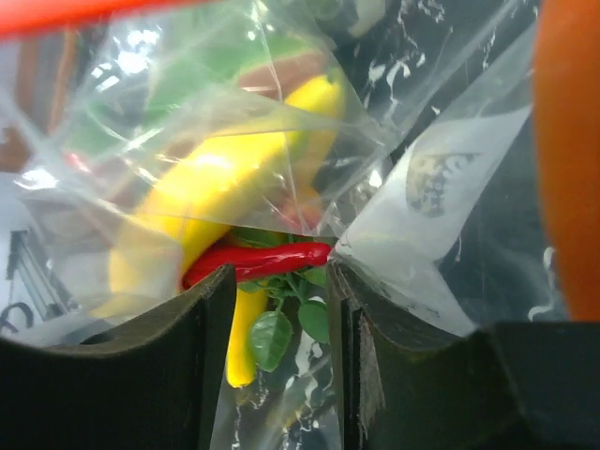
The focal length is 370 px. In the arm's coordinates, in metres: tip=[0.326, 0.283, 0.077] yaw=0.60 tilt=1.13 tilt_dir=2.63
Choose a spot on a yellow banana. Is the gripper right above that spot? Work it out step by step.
Yellow banana: pixel (250, 305)
Where the gripper would land: (287, 269)
Gap right in the picture ≈ -0.050 m
Gap up in the picture ≈ -0.022 m
Picture right, in the arm's axes = (cos(yaw), sin(yaw)) = (cos(0.60), sin(0.60)) = (0.825, 0.565)
Picture up, in the arm's axes = (-sin(yaw), cos(yaw)) = (-0.565, 0.825)
Move = gap right · picture right + gap up · picture up = -0.050 · (0.825, 0.565) + (-0.022) · (-0.565, 0.825) = (-0.029, -0.046) m
Target = tip + move = (0.326, 0.283) + (-0.029, -0.046) = (0.297, 0.237) m
Distance to move = √((-0.029)² + (-0.046)²) = 0.054 m
Lined up (within 0.02 m)? 0.054 ≥ 0.02, so no
